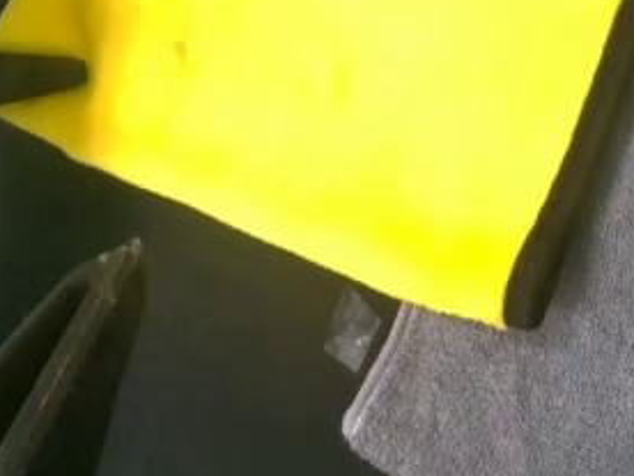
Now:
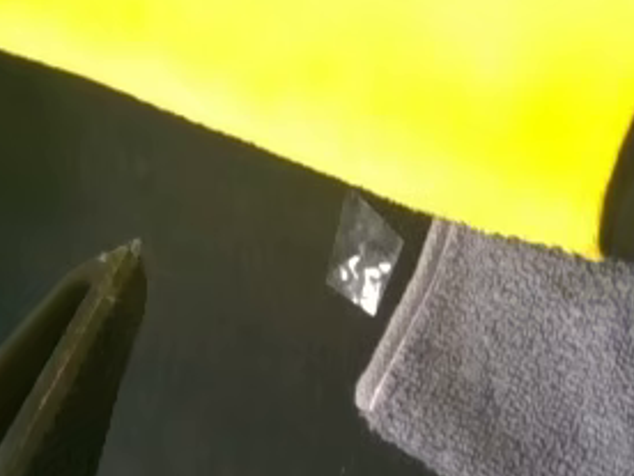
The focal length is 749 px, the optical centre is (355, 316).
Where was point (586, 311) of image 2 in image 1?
[499, 366]
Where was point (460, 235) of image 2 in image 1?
[419, 315]
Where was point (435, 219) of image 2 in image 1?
[403, 303]
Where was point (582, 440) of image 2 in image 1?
[496, 455]
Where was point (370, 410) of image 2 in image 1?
[352, 435]
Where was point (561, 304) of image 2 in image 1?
[483, 362]
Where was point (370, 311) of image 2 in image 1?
[355, 368]
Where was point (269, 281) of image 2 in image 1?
[283, 347]
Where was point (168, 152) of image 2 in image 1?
[214, 252]
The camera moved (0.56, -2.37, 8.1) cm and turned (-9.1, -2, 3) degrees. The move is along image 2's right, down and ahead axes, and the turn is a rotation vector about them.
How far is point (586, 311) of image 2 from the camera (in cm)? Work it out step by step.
In image 1: (499, 366)
Lens distortion: small
With the camera's turn undone = (499, 366) rotated by (9.1, 2, -3) degrees = (526, 238)
Disparity in y = 238 − 311 = -73 px
Pixels from centre = 238 − 316 = -78 px
Depth = (focal length × move down − pixels from centre × move ahead) ÷ disparity = (749 × (-2.37) − (-78) × 8.1) ÷ (-73) = (-1775.13 − (-631.8)) ÷ (-73) = -1143.33 ÷ (-73) = 15.7 cm
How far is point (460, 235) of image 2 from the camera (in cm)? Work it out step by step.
In image 1: (419, 315)
Lens distortion: small
With the camera's turn undone = (419, 315) rotated by (9.1, 2, -3) degrees = (443, 191)
Disparity in y = 191 − 235 = -44 px
Pixels from centre = 191 − 316 = -125 px
Depth = (focal length × move down − pixels from centre × move ahead) ÷ disparity = (749 × (-2.37) − (-125) × 8.1) ÷ (-44) = (-1775.13 − (-1012.5)) ÷ (-44) = -762.63 ÷ (-44) = 17.3 cm
